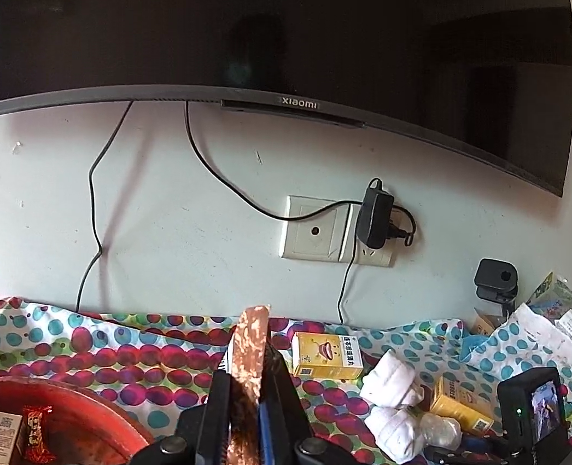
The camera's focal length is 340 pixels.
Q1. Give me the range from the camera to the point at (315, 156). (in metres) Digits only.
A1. 0.43

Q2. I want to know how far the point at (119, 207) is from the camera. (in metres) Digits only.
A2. 0.39

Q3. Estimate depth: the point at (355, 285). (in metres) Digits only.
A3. 0.50

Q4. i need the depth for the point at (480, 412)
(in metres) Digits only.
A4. 0.31

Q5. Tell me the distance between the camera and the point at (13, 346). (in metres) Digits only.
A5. 0.31

